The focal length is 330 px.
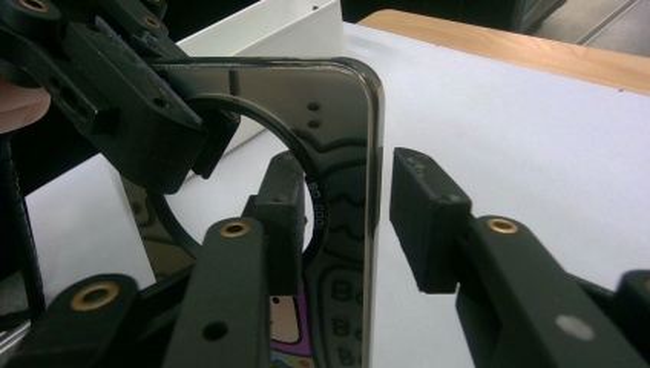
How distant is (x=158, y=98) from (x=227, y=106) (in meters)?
0.016

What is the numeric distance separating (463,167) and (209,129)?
9.54 inches

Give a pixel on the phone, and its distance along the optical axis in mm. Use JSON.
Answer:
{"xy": [338, 131], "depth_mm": 80}

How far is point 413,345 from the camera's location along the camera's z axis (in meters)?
0.197

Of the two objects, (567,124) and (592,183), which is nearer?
(592,183)

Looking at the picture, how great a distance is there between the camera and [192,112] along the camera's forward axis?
0.081 meters

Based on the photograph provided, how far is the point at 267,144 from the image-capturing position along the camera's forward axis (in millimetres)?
362

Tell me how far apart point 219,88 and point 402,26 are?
52.7cm

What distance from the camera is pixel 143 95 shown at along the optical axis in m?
0.073

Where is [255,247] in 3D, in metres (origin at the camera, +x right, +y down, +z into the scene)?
(-0.013, 0.012, 0.061)

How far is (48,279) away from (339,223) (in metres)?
0.342

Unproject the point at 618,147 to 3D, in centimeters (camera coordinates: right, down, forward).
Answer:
(23.3, -2.8, 26.2)

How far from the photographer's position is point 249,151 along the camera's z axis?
362 millimetres

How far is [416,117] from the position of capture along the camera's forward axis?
343mm

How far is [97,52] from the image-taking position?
74 millimetres

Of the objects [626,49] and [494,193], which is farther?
[626,49]

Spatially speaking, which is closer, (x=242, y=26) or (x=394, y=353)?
(x=394, y=353)

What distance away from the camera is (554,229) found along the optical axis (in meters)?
0.228
